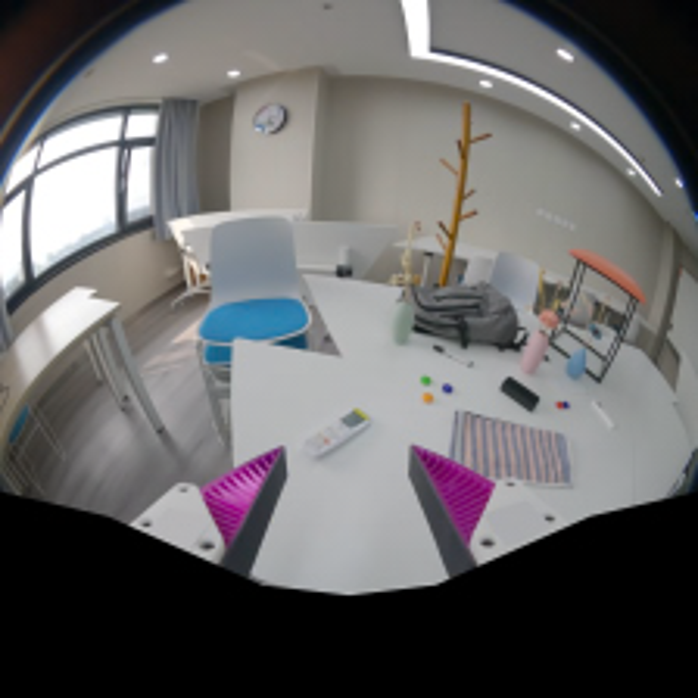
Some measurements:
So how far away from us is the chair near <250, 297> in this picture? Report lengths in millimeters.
1216 millimeters.
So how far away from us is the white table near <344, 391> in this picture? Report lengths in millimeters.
684 millimeters.
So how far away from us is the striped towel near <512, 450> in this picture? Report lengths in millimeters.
517 millimeters.
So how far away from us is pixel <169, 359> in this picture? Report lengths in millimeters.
1886 millimeters.
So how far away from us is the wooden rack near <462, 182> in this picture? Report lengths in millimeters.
1109 millimeters.
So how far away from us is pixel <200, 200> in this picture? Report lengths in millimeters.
2805 millimeters.
